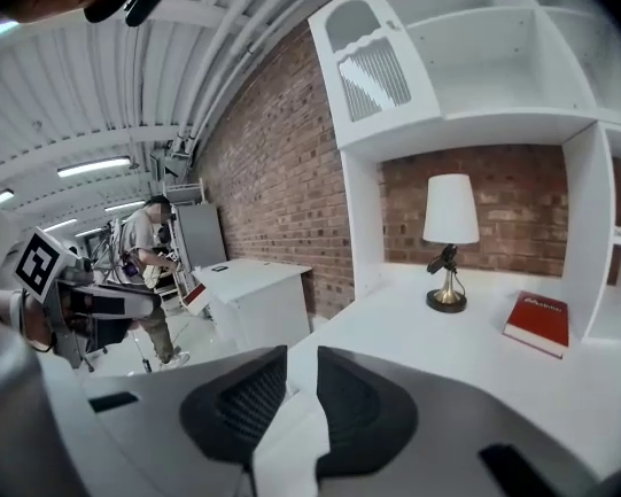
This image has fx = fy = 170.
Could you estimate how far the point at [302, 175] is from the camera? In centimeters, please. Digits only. 105.7
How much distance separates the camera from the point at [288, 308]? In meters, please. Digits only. 1.055
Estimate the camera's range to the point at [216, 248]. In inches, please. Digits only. 83.8
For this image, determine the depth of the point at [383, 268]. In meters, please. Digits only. 0.720
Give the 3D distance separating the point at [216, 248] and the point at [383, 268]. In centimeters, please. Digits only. 211.0
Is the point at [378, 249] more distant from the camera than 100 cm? no
